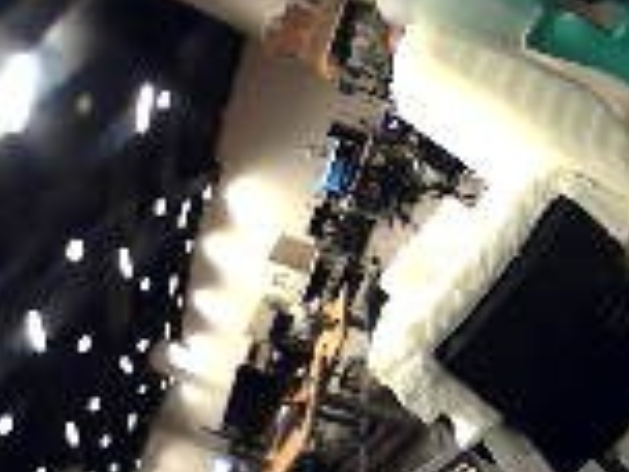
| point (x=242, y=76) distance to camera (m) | 5.38 |
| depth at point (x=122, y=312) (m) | 5.13 |
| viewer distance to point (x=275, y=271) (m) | 6.08 |
